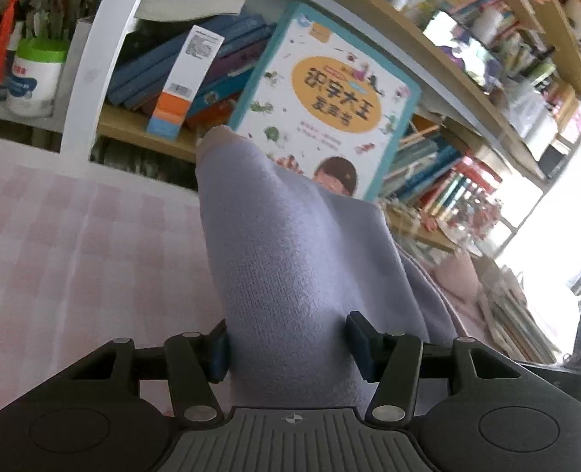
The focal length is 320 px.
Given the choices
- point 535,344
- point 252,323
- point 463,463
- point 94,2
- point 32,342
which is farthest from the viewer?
point 535,344

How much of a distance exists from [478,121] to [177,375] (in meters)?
0.734

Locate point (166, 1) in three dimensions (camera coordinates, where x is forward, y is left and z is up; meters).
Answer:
(0.273, 0.141, 0.267)

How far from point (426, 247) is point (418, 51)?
405 mm

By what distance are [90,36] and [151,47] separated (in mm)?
123

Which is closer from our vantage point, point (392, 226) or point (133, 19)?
point (133, 19)

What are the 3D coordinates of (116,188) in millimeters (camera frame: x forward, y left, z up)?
(316, 193, 54)

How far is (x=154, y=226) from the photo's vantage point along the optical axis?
0.303 meters

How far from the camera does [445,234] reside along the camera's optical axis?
2.353 feet

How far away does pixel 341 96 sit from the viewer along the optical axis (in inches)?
16.04

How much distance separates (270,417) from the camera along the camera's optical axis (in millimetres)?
60

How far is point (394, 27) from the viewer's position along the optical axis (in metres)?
0.362

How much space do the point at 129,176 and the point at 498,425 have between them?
39.6 centimetres

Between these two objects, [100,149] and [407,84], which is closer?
[100,149]

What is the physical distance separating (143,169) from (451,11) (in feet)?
1.814

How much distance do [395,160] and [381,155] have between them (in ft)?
0.409

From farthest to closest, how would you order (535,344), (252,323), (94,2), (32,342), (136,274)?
(535,344) → (94,2) → (136,274) → (32,342) → (252,323)

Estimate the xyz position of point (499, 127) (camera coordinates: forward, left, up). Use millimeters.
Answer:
(487, -393, 207)

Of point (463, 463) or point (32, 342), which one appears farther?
point (32, 342)

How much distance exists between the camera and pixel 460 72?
1.306 ft

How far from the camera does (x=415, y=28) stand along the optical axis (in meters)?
0.342

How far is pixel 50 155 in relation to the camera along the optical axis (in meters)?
0.293

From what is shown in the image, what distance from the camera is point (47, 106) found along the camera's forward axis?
1.052 ft
